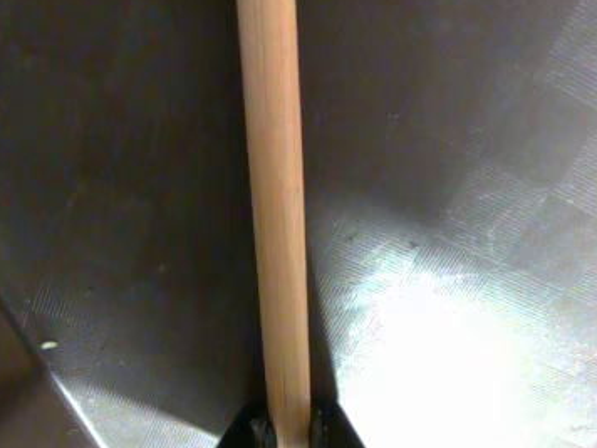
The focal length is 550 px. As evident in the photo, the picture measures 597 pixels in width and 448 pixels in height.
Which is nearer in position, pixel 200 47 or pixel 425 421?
pixel 200 47

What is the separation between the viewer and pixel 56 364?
87mm

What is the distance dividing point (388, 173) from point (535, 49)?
0.024 meters

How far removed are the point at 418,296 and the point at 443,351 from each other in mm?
12

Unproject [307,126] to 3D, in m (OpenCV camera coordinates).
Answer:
(0.001, -0.013, 0.074)

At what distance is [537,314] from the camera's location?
8.7 centimetres

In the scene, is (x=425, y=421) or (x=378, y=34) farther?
(x=425, y=421)

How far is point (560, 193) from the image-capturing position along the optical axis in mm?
79

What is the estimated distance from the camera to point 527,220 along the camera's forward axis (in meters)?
0.081

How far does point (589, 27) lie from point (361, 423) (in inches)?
2.74

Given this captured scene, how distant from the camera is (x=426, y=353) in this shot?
89mm

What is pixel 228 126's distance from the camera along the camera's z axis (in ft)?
0.240

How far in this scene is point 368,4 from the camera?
0.068 meters

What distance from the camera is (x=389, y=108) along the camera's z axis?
0.073m

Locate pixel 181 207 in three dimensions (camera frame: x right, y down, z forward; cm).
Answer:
(-1.7, -0.2, 7.7)

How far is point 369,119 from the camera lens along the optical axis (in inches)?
2.90

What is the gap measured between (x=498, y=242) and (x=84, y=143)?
2.40 inches

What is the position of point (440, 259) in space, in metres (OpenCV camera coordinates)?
(0.021, 0.005, 0.083)

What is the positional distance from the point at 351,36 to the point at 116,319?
0.054m

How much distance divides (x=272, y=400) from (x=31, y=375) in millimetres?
40

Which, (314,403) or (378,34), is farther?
(314,403)
